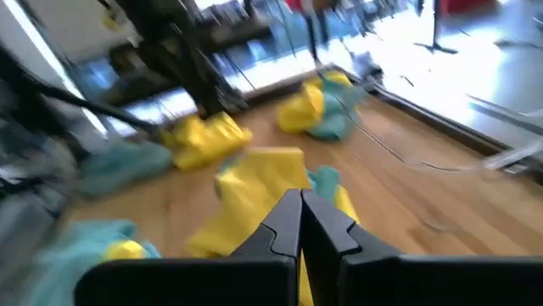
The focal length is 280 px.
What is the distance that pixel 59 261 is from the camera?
33.7cm

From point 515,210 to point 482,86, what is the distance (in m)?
2.384

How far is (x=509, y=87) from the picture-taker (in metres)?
2.088

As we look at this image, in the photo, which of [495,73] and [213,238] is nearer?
[213,238]

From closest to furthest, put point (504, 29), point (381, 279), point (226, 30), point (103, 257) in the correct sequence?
point (381, 279) → point (103, 257) → point (226, 30) → point (504, 29)

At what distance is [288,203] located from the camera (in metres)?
0.090

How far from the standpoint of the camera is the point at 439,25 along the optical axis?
306.6 centimetres

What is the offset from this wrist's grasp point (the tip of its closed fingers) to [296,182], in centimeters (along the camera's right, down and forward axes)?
(1.4, 1.8, 24.6)

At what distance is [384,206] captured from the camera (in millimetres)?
383

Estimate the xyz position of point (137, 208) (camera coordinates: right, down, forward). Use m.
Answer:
(-0.266, 0.103, 0.518)

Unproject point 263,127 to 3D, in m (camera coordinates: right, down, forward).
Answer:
(-0.034, -0.065, 0.660)

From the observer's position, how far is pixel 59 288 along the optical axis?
0.302m

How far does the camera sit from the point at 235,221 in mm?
336

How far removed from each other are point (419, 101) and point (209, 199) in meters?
0.453

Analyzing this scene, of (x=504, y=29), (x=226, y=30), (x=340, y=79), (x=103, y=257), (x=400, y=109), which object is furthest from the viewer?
(x=504, y=29)

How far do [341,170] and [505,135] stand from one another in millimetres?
254

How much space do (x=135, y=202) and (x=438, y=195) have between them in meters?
0.524

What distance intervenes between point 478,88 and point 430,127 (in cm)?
219.3

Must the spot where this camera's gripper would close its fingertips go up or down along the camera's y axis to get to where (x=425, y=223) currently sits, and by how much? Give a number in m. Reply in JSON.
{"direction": "down", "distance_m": 0.069}

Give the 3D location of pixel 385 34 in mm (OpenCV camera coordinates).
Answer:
(1336, -1481, 3394)

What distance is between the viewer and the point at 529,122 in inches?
17.31

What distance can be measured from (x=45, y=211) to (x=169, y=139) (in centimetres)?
30.2

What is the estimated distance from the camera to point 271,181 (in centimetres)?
37.0

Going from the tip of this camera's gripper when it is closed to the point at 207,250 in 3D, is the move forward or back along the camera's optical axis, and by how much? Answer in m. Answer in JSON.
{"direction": "forward", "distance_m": 0.238}

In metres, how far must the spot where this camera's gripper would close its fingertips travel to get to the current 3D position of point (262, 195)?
0.250

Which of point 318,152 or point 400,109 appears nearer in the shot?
point 318,152

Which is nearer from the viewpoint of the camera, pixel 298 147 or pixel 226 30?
pixel 298 147
